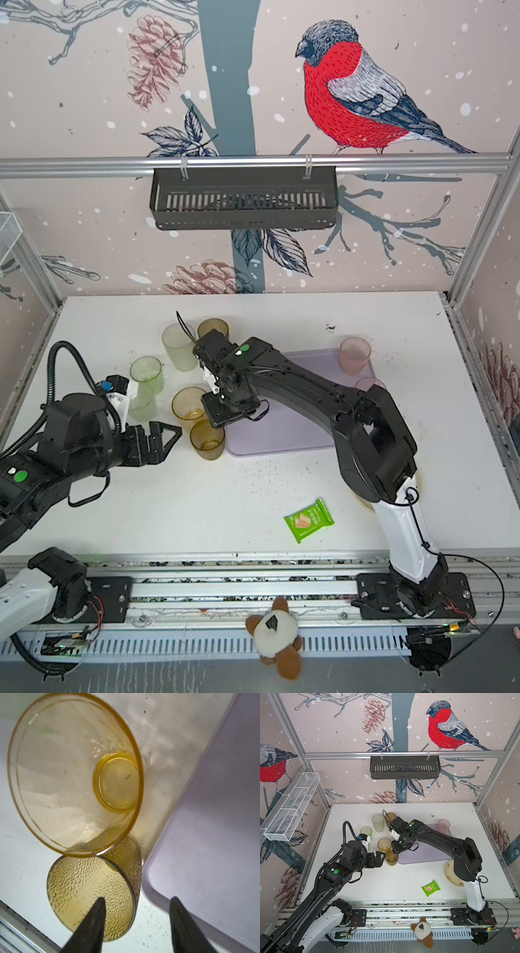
Operator: Of the two, the spot at pixel 89,706 and the spot at pixel 179,785, which one is farther back?
Robot: Seen from the camera, of the spot at pixel 89,706 and the spot at pixel 179,785 the further one is the spot at pixel 179,785.
Operator: Quick one: depth of the spot at pixel 256,910 in inches? A rough figure will do.
Robot: Looking through the camera, the spot at pixel 256,910 is about 6 in away.
Operator: Estimate how far from the lens the spot at pixel 148,867 is. [inches] A rough figure will do.
Robot: The scene depth at the spot at pixel 148,867 is 7 in.
Operator: Compute the depth of the spot at pixel 94,904 in camera coordinates. [inches] A rough figure will do.
Robot: The distance between the lens and the spot at pixel 94,904 is 3 in.
